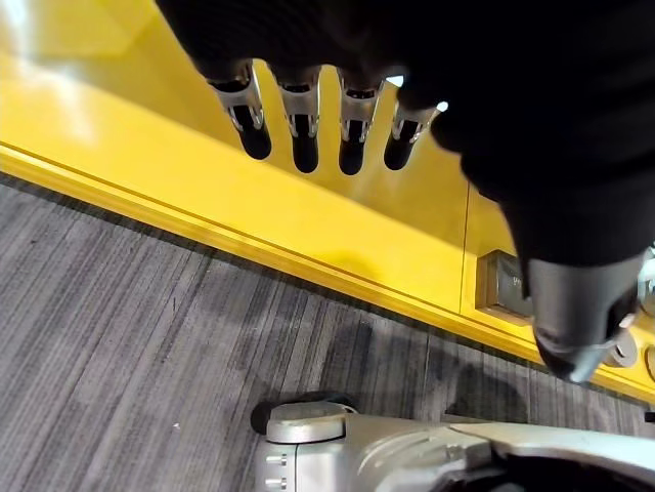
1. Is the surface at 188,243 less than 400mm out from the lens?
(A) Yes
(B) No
(B)
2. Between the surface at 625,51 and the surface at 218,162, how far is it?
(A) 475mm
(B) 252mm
(A)
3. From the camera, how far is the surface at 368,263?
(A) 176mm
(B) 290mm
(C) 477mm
(C)
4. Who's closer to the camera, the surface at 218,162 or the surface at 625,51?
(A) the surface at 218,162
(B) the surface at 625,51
(B)
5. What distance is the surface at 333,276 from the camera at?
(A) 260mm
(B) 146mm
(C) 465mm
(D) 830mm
(C)
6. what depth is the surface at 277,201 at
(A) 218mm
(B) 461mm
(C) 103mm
(B)
